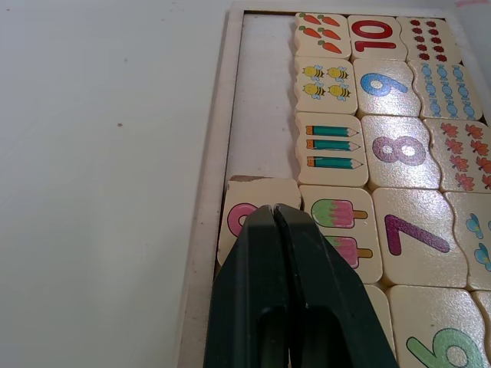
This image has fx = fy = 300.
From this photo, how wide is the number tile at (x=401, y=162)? 1.0 in, roughly.
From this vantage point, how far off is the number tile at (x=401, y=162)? Somewhere near 4.6 in.
